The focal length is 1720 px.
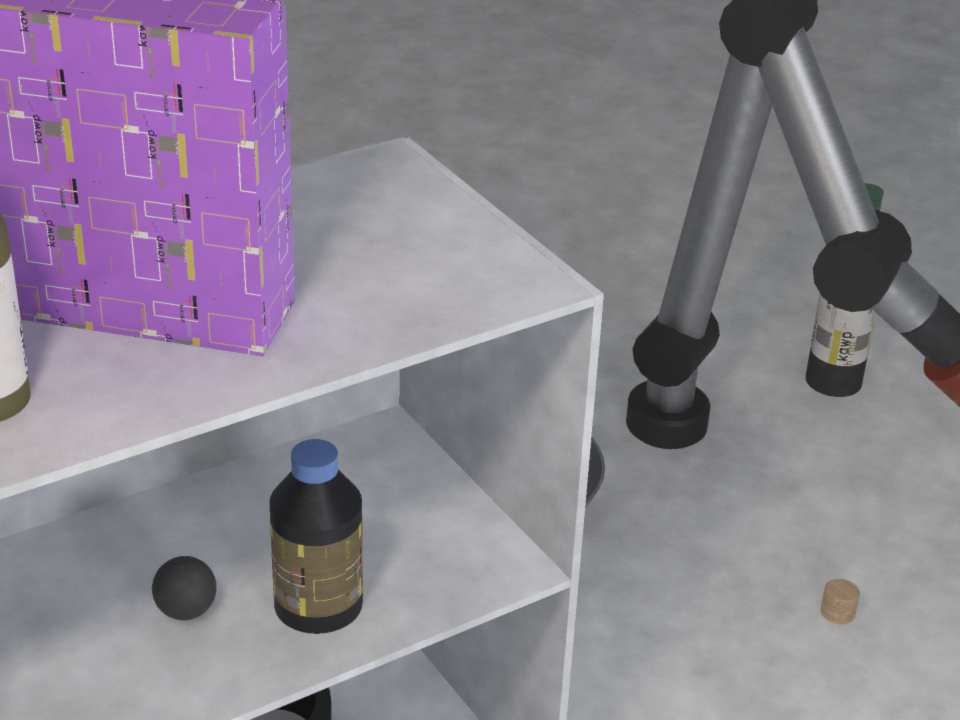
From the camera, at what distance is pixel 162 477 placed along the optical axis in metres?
1.27

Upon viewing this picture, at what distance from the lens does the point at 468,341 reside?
1.03m

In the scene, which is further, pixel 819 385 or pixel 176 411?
pixel 819 385

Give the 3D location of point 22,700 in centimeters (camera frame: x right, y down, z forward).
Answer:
(-29.0, 21.6, 109.2)

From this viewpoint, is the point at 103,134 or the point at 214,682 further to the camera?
the point at 214,682

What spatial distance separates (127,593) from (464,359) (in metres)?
0.29

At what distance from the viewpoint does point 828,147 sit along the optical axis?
1.44 metres

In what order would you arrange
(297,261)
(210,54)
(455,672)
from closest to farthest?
(210,54) < (297,261) < (455,672)

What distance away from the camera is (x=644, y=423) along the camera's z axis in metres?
1.72

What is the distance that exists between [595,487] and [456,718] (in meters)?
0.29

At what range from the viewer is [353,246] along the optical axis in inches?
43.72

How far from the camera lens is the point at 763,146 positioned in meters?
2.28

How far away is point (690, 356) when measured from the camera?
1.66 m

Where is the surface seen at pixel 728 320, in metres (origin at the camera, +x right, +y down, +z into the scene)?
(0.278, -0.044, 1.928)

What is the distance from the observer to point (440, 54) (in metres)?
2.48

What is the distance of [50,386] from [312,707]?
0.50 meters

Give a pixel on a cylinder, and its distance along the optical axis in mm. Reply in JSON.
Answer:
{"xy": [840, 601], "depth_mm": 1510}

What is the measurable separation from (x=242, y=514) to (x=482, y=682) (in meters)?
0.26
